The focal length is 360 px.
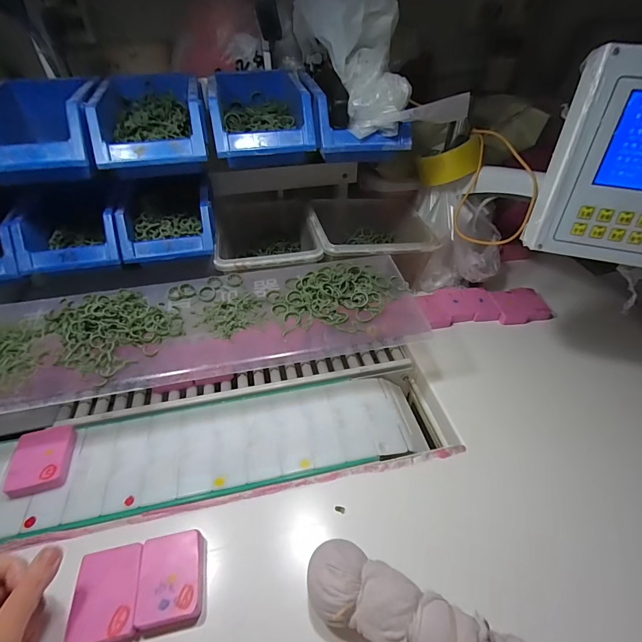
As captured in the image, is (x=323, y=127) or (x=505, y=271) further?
(x=505, y=271)

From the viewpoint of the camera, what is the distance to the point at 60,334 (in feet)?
1.40

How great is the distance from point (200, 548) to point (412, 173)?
602mm

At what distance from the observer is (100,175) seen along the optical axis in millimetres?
523

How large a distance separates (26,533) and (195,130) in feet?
1.53

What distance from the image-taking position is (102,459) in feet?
1.39

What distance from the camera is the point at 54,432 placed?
439mm

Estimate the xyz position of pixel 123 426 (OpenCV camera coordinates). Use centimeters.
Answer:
(-24.9, 13.2, 46.0)

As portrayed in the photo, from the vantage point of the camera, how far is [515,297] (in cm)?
64.6

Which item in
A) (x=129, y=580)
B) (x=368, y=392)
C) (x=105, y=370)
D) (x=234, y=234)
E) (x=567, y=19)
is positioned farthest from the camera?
(x=567, y=19)

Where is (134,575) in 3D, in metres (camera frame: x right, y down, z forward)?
(-0.171, 0.233, 0.334)

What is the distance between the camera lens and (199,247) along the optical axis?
0.51 meters

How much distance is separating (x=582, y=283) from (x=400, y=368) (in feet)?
1.48

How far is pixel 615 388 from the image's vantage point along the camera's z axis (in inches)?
19.59

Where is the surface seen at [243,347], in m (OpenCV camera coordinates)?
(-0.092, 0.031, 0.433)

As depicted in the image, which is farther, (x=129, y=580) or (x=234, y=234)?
(x=234, y=234)

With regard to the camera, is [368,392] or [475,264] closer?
[368,392]

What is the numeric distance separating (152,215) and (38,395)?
0.937 feet

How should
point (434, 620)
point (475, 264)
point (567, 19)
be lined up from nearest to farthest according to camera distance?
1. point (434, 620)
2. point (475, 264)
3. point (567, 19)

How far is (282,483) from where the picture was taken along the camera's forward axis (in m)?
0.41

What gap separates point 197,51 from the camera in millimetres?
561

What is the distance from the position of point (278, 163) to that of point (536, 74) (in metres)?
0.74

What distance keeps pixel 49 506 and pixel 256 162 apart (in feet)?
1.53
